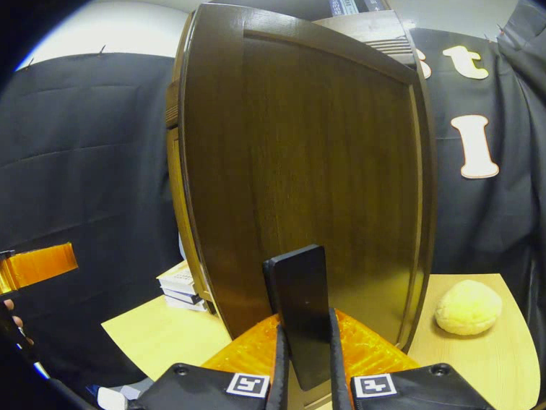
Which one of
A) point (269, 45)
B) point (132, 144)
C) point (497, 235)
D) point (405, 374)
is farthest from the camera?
point (132, 144)

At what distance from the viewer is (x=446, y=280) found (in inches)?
23.13

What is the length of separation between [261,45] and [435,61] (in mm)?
1122

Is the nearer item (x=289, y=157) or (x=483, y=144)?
(x=289, y=157)

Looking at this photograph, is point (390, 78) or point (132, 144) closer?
point (390, 78)

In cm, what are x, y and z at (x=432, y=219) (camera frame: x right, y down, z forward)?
(20.7, 2.0, 25.0)

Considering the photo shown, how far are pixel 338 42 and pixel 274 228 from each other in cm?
19.3

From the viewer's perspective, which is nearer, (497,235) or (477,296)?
(477,296)

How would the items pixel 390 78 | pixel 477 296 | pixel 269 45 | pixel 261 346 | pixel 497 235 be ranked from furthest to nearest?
pixel 497 235
pixel 477 296
pixel 390 78
pixel 269 45
pixel 261 346

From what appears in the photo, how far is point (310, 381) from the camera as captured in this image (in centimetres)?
11.3

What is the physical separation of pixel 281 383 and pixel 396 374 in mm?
43

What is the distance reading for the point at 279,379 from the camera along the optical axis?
65mm

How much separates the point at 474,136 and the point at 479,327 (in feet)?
2.715

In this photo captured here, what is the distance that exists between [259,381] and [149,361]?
574 mm

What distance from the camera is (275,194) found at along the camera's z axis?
0.493ft

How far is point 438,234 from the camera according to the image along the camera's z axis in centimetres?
78.0

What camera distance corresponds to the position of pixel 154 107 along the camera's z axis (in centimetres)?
115.4

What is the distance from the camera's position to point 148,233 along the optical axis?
3.730 feet

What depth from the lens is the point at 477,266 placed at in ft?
2.222

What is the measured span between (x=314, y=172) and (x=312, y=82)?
8.0cm

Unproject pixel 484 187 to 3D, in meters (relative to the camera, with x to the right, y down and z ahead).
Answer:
(0.841, -0.096, 0.641)

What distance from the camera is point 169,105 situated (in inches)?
20.31

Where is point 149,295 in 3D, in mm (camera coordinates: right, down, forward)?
(-734, 558, 1099)
